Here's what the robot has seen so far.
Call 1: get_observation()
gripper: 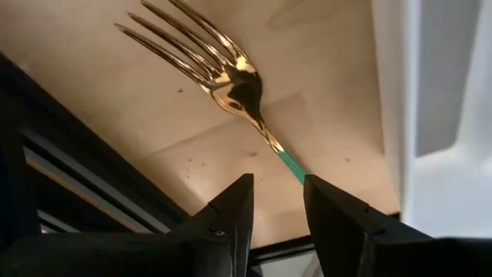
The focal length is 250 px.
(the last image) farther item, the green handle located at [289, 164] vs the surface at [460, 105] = The green handle located at [289, 164].
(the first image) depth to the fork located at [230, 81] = 11.7 cm.
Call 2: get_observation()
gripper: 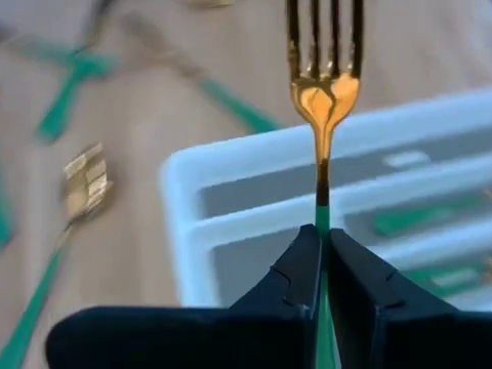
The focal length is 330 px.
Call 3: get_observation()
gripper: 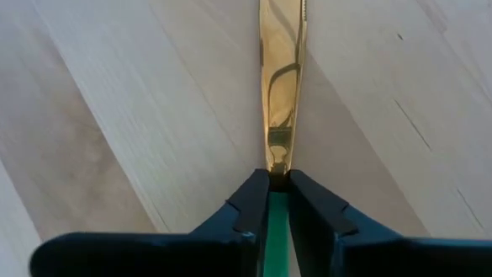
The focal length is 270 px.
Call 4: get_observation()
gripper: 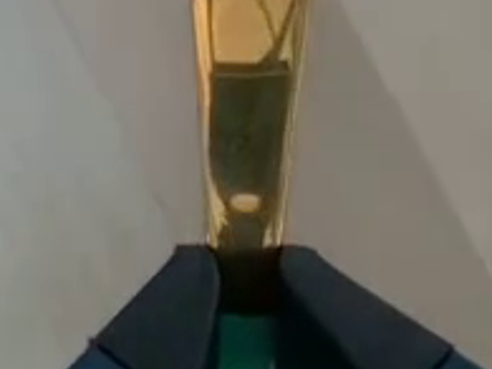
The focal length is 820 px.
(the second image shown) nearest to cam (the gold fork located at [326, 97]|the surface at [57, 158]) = The gold fork located at [326, 97].
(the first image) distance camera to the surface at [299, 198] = 18.0 cm.
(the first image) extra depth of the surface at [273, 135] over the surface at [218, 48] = 3.2 cm.
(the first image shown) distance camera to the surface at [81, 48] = 10.7 cm.
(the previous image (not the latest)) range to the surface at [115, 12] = 9.7 cm.
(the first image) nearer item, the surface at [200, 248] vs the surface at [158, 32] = The surface at [200, 248].
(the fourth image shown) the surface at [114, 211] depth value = 14.7 cm.
